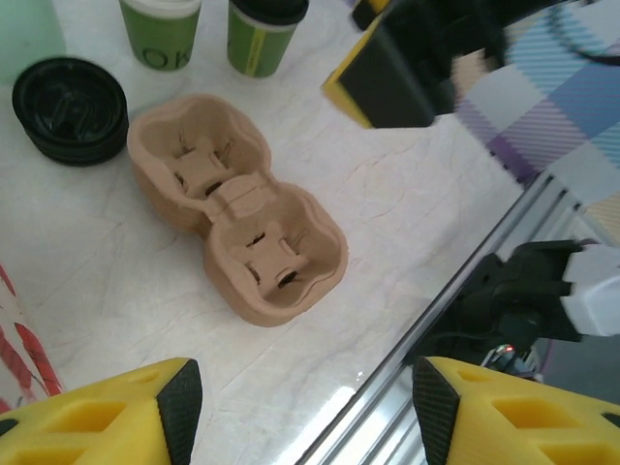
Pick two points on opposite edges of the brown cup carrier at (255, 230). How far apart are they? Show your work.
True span ≈ 21.5 cm
Endpoints: (158, 106), (313, 304)
Span in pixels = √((313 - 158)² + (304 - 106)²) = 251 px
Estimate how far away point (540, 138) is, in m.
0.586
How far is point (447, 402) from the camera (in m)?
0.074
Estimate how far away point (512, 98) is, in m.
0.581
